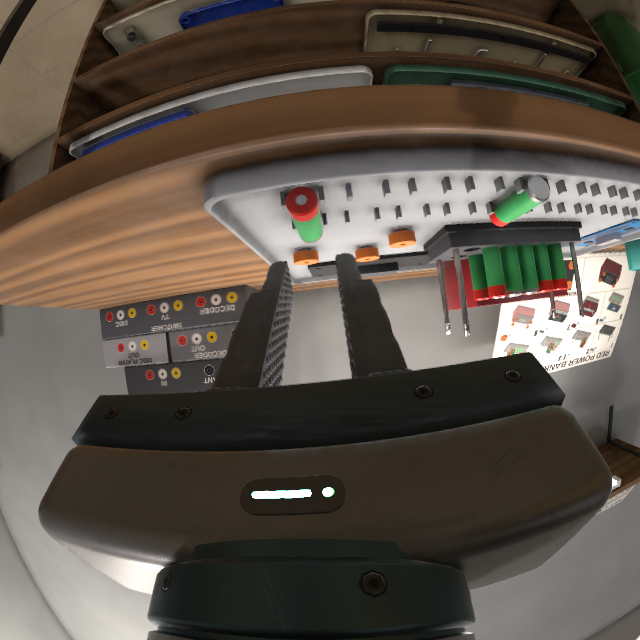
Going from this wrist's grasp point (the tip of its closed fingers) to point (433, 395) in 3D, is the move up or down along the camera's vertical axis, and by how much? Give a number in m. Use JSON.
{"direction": "down", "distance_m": 0.046}

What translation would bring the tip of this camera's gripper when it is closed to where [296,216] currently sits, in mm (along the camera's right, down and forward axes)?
(-9, -29, -30)

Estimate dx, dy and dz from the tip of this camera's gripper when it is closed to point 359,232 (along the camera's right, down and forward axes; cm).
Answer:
(4.0, -5.0, 8.1)

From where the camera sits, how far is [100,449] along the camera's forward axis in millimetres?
64

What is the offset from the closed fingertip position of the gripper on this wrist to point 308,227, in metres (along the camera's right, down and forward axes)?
(-0.003, -0.029, -0.009)

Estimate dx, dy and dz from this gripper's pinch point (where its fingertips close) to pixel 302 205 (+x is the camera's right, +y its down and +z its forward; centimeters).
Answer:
(-0.6, -3.4, -3.4)

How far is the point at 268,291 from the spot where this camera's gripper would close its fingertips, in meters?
0.053

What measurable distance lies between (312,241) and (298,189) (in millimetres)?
62

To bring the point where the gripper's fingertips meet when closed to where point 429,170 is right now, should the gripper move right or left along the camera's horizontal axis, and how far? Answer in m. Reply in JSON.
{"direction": "right", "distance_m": 0.056}

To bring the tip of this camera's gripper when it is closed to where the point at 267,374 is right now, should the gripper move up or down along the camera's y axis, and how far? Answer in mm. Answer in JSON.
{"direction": "down", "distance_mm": 47}

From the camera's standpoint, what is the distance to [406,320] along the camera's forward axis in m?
0.742

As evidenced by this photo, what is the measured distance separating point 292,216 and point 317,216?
0.016 metres

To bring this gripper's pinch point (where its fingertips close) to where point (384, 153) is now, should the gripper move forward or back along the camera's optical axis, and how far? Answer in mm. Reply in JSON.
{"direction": "back", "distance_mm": 65}

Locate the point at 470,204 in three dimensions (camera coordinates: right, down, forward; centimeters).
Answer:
(11.5, -8.8, 22.1)

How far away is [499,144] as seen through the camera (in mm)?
138

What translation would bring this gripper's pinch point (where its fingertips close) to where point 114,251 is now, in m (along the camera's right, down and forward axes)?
(-0.171, -0.030, 0.032)

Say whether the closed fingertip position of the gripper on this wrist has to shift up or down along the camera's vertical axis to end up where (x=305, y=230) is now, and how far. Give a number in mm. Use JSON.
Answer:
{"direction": "up", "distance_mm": 28}

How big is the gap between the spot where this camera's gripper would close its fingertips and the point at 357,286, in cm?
6.0

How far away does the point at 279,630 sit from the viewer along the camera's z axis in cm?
2.6

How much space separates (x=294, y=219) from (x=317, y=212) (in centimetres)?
1.4
